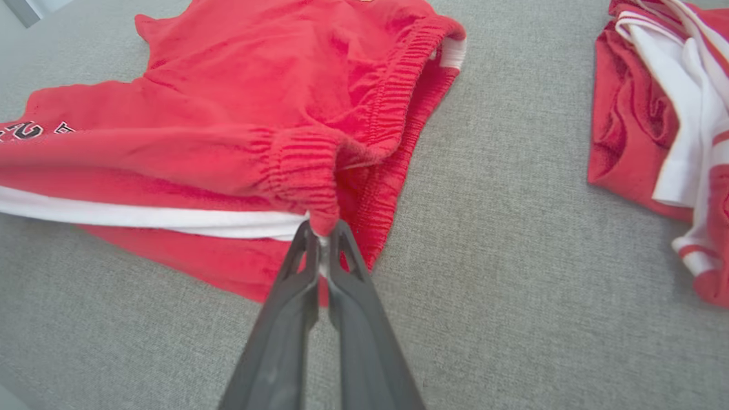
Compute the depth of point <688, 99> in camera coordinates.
That's 5.9 inches.
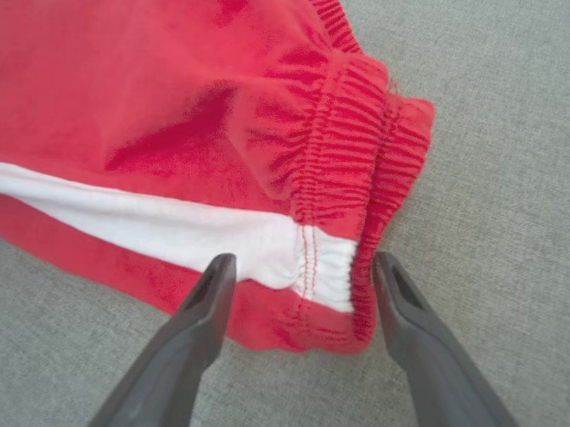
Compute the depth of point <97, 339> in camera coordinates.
That's 5.1 inches.
